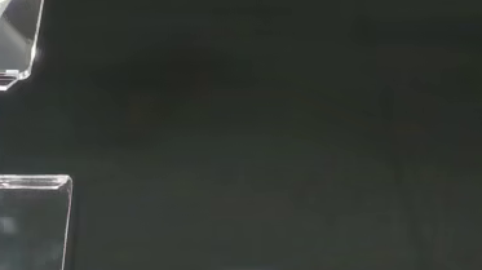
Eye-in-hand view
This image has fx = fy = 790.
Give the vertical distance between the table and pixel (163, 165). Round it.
It's 0 centimetres up.
